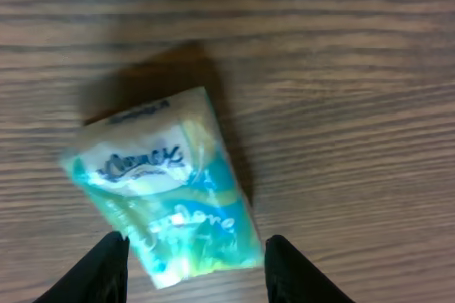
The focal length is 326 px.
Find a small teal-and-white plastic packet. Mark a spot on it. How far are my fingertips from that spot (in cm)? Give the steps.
Where the fingertips would meet: at (204, 250), depth ≈ 9.5 cm
Small teal-and-white plastic packet: at (169, 188), depth ≈ 10.9 cm
Ahead = object depth - fingertip depth = 10.9 - 9.5 = 1.4 cm
Right of the fingertips ≈ -1.2 cm
Down from the fingertips ≈ -1.6 cm
Total distance = √(ahead² + right² + down²) = √(1.4² + (-1.2)² + (-1.6)²) = 2.4 cm
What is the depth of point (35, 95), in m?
0.120
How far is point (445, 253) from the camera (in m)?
0.177
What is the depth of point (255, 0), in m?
0.107
